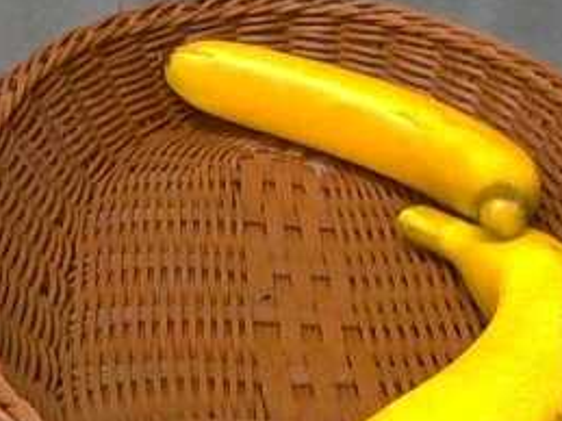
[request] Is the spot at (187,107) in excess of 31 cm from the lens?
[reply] Yep
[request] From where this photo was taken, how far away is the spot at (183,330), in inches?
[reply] Roughly 12.3 in
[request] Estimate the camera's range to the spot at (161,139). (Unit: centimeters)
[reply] Roughly 41.5 cm
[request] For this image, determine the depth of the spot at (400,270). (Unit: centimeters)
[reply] Roughly 35.4 cm
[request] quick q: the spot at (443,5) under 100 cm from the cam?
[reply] Yep
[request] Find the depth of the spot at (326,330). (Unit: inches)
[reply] Roughly 12.6 in
